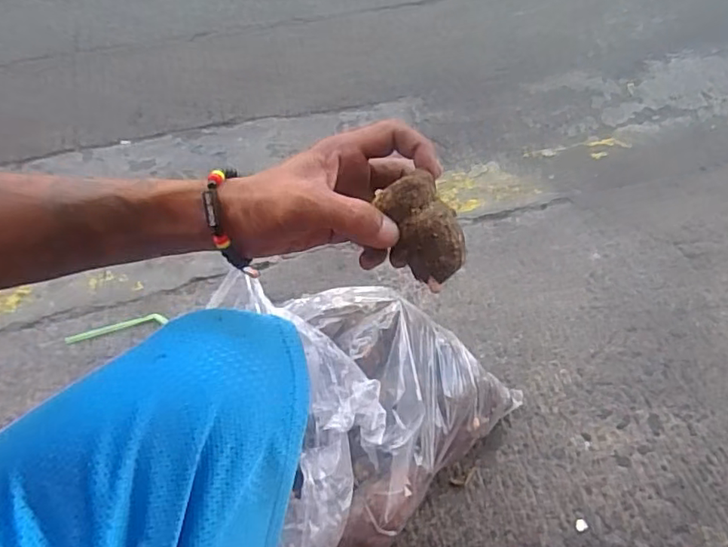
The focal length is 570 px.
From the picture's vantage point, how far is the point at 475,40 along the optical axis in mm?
1645

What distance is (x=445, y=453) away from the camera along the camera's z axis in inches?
26.93

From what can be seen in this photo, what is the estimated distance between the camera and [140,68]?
166.6 cm

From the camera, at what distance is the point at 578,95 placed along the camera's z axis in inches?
58.78

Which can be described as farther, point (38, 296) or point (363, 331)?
point (38, 296)

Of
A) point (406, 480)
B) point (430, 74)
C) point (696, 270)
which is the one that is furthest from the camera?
point (430, 74)

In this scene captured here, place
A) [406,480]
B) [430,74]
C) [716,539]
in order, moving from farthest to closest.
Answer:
[430,74]
[716,539]
[406,480]

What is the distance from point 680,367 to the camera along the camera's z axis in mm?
813

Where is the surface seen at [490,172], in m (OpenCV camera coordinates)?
(0.249, -0.197, 1.074)

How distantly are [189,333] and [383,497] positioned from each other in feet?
1.052

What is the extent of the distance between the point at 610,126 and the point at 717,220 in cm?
56.9

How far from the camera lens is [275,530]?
0.430 meters

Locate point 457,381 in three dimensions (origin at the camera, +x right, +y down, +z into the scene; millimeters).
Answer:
(115, 129, 691)

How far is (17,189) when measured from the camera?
34.1cm

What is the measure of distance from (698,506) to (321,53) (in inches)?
58.09

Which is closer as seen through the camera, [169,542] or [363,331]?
[169,542]

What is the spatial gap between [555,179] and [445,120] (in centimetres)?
53.4

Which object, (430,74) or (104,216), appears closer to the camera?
(104,216)

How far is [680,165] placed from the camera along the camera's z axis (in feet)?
3.402

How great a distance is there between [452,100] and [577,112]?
1.129ft

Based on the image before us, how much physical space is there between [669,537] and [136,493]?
634 millimetres

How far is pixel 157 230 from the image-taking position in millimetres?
345

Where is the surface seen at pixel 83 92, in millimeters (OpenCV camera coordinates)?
(-785, -516, 1667)
